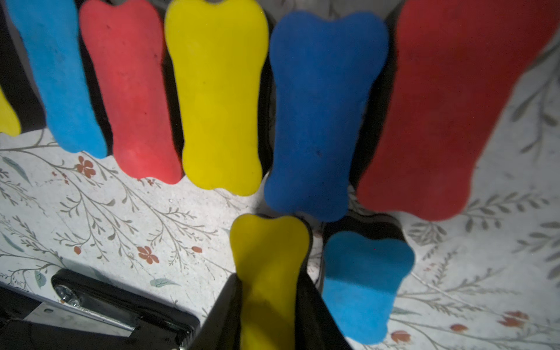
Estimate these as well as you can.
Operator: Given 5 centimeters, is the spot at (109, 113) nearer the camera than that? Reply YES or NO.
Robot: NO
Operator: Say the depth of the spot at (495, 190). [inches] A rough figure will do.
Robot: roughly 3 inches
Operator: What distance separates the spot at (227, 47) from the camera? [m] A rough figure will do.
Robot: roughly 0.07 meters
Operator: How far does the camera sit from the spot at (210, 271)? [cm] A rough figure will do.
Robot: roughly 15 centimeters
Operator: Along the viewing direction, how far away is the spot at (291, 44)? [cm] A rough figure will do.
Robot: roughly 6 centimeters
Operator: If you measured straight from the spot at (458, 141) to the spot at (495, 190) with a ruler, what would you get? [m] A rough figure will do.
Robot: roughly 0.05 meters
